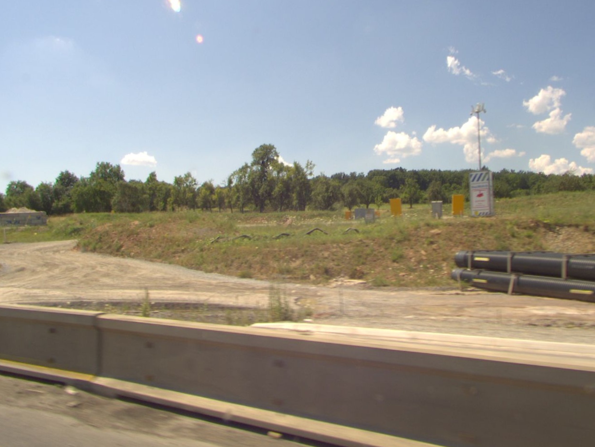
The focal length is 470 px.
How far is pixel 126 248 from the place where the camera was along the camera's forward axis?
30205mm

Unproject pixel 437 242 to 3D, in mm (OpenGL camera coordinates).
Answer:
(7154, -963, -23917)

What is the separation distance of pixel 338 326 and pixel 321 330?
340mm

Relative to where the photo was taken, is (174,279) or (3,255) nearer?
(174,279)

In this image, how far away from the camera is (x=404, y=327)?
9159mm

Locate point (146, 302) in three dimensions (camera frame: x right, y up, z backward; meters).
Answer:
(-4.60, -2.32, -14.27)

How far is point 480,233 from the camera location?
79.5ft

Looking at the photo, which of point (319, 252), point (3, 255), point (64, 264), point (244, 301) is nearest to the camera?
point (244, 301)

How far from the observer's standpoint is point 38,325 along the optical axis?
5.46 meters

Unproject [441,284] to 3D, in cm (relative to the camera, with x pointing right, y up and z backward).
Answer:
(622, -254, -2017)

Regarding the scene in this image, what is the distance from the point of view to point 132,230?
108ft

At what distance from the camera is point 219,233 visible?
104 feet

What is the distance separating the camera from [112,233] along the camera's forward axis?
33242 millimetres

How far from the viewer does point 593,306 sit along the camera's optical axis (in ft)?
48.1

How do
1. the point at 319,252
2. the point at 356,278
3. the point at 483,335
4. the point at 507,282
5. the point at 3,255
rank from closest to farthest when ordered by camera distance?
1. the point at 483,335
2. the point at 507,282
3. the point at 356,278
4. the point at 319,252
5. the point at 3,255

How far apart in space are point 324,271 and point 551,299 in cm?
1012

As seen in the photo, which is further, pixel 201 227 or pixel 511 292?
pixel 201 227

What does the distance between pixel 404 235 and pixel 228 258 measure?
9.66m

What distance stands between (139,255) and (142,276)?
7884mm

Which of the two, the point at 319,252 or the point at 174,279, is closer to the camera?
the point at 174,279

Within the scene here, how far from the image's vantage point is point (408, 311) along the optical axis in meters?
14.2

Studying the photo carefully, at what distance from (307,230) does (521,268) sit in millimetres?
16248

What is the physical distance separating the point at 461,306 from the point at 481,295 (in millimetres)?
3141
